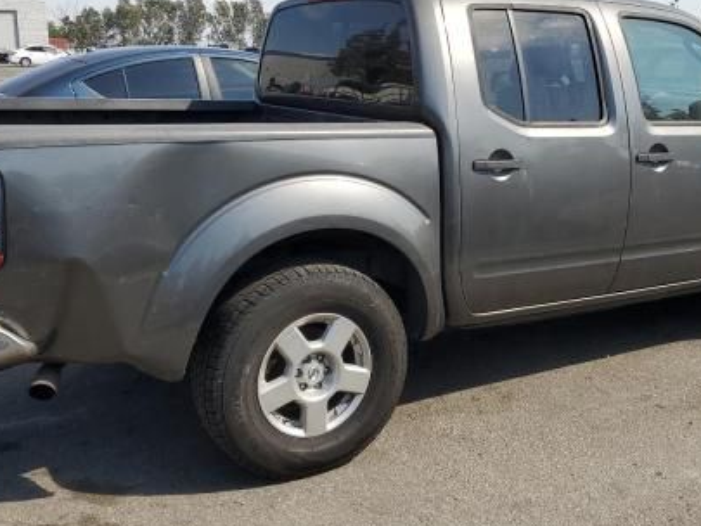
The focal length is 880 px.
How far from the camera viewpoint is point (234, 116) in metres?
5.07

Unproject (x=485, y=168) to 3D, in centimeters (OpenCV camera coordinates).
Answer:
(58, -41, 377)

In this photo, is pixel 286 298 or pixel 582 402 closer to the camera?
pixel 286 298

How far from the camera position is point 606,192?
4.10 meters

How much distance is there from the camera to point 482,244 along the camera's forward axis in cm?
382

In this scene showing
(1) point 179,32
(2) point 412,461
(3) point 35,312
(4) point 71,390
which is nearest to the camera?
(3) point 35,312

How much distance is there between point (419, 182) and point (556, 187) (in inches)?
28.3

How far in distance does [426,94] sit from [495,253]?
763 millimetres

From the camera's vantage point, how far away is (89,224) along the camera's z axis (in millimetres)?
3041

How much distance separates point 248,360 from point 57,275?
0.75m

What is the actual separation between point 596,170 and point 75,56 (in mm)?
4668

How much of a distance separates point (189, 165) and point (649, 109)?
7.75ft

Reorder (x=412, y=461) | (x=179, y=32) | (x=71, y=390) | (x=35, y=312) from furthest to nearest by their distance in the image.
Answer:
1. (x=179, y=32)
2. (x=71, y=390)
3. (x=412, y=461)
4. (x=35, y=312)

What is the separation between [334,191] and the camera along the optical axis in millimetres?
3432

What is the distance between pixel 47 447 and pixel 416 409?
165 centimetres

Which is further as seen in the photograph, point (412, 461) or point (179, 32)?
point (179, 32)

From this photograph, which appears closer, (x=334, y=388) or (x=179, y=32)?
(x=334, y=388)

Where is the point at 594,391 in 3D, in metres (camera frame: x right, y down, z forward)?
(1.22, 0.64, 4.40)

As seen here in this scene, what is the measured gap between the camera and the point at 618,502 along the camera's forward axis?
3.36 m

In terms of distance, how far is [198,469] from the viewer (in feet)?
12.1

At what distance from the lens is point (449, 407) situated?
4256 millimetres

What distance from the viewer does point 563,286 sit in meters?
4.14

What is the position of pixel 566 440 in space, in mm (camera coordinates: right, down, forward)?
(948, 776, 3880)
